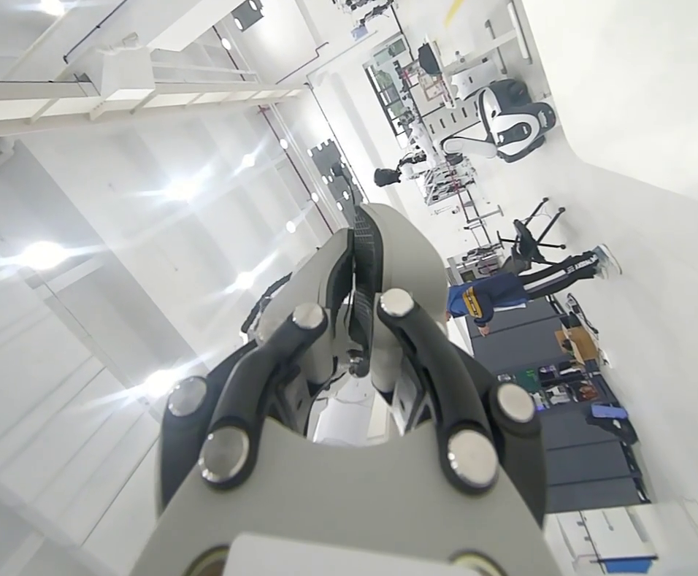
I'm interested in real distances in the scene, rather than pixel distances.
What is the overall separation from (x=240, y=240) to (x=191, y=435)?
6.22m

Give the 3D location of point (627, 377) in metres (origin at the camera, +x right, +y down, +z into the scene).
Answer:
(2.726, 0.817, 3.400)

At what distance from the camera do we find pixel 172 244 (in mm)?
4902

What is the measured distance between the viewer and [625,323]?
275.3 cm

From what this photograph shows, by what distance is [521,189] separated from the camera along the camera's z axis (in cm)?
369.6

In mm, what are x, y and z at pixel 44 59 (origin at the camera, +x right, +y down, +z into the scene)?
(-3977, -2974, 3760)

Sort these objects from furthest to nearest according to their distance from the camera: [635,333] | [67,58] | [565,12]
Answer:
1. [67,58]
2. [635,333]
3. [565,12]

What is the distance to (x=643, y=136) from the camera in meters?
0.32

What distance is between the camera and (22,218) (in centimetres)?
385.9

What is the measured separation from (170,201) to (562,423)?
6.24 metres

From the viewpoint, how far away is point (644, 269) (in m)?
2.01

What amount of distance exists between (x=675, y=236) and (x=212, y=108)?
670.5 cm

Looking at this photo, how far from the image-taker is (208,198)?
17.846ft

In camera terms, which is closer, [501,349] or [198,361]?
[501,349]

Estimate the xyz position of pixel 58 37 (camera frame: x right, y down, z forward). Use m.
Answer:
(-3.844, -3.295, 3.748)

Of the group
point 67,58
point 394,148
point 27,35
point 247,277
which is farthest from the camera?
point 394,148

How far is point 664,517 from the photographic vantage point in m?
4.16

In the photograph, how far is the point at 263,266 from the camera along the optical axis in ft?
20.73

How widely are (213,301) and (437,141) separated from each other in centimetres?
422.0

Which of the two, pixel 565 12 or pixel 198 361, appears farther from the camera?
pixel 198 361

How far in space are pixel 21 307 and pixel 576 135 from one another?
16.709ft

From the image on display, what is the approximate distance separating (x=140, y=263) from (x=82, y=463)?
7.552 feet

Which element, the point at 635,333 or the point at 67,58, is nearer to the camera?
the point at 635,333
